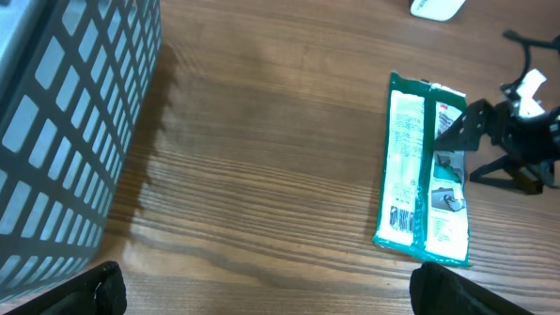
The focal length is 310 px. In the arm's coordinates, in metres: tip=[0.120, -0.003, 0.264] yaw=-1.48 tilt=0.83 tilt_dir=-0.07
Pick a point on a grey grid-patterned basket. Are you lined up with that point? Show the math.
Grey grid-patterned basket: at (53, 147)
Spot straight below the gripper: (229, 281)
Error right in the picture ≈ -0.125 m
Error up in the picture ≈ 0.077 m
Picture right, in the arm's axes = (cos(yaw), sin(yaw)) = (cos(-1.48), sin(-1.48)) = (0.091, -0.996)
Picture up, in the arm's axes = (-sin(yaw), cos(yaw)) = (0.996, 0.091)
Move = error right * picture right + error up * picture up = -0.125 * (0.091, -0.996) + 0.077 * (0.996, 0.091) = (0.065, 0.132) m
New position = tip + move = (0.120, -0.003) + (0.065, 0.132) = (0.185, 0.129) m
Distance to move = sqrt(0.065^2 + 0.132^2) = 0.147 m
Lined up (within 0.02 m)? 0.147 >= 0.02, so no
